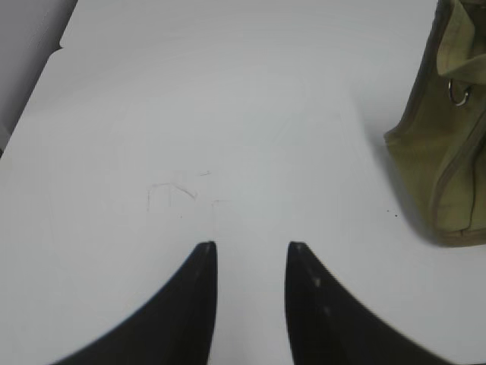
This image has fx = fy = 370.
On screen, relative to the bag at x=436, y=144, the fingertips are lower.
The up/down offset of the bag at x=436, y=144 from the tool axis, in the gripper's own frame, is 3.1 cm down.
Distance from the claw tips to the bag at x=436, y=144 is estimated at 31.4 cm.
